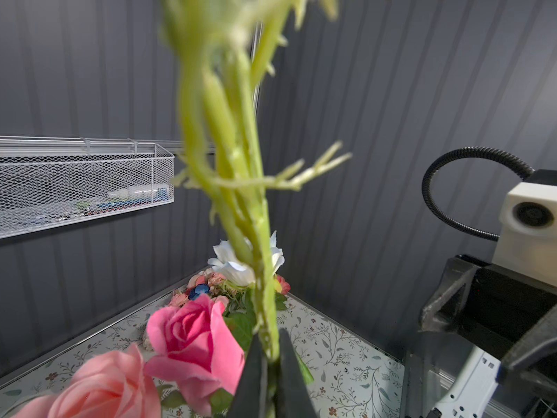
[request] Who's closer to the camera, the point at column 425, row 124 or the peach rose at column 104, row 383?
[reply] the peach rose at column 104, row 383
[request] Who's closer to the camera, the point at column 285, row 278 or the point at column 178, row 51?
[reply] the point at column 178, row 51
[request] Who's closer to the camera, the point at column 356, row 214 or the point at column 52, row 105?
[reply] the point at column 52, row 105
